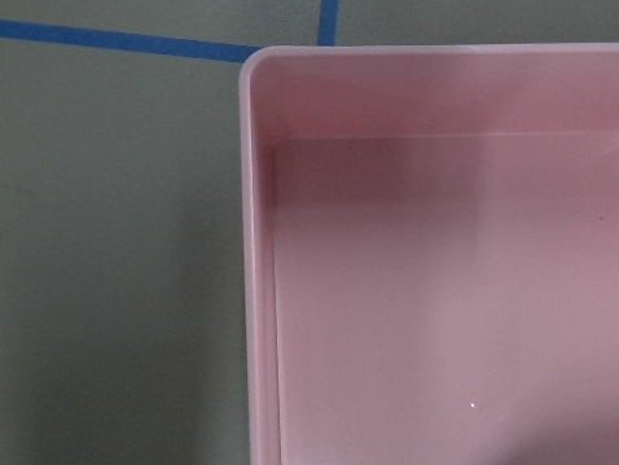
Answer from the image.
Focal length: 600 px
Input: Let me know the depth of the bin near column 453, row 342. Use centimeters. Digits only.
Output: 33.3
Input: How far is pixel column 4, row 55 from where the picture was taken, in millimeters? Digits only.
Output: 342
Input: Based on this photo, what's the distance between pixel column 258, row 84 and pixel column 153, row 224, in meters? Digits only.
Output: 0.120
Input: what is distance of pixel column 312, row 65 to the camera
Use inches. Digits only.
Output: 9.8
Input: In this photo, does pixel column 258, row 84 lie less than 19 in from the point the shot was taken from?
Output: Yep
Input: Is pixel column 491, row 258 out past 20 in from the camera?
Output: Nope
